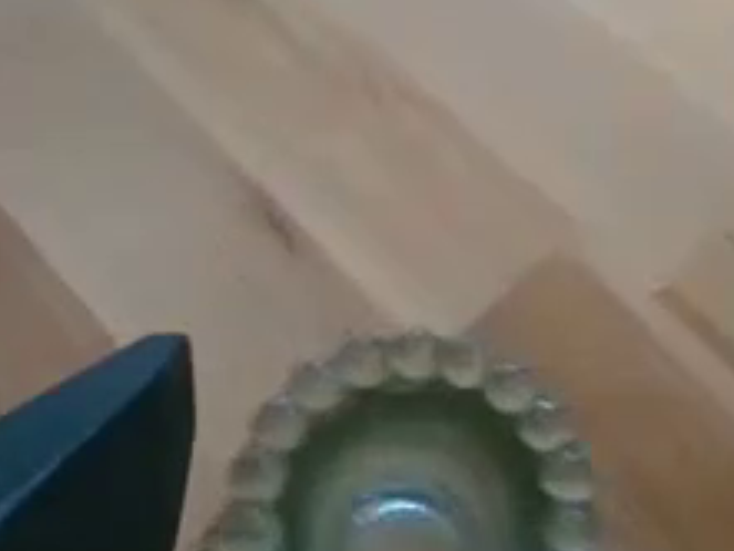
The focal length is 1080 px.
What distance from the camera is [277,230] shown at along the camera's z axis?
0.226 metres

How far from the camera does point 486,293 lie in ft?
0.722

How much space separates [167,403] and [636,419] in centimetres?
13.3

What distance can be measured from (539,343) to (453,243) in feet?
0.091

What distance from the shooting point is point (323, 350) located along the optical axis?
0.214 metres

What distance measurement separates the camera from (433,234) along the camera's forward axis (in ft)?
0.742

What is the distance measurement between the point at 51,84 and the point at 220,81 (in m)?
0.037

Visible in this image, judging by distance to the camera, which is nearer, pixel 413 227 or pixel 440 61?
pixel 413 227

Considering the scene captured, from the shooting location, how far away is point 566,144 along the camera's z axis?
23.7 centimetres

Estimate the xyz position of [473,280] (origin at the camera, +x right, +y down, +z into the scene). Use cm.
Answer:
(2.2, 0.1, 22.1)

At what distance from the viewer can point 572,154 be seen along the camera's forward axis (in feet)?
0.774

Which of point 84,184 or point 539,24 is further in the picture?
point 539,24

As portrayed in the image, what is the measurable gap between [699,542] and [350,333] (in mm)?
76

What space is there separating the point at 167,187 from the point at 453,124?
64 millimetres

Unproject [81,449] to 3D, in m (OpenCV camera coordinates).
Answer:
(-0.021, 0.012, 0.080)

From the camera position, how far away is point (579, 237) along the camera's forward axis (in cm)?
22.7

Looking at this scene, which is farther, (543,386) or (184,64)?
(184,64)

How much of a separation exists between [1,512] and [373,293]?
0.498ft

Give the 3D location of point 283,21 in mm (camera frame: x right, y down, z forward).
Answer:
(-19, -60, 250)

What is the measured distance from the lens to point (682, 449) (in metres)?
0.206

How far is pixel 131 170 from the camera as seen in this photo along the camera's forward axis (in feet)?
0.757
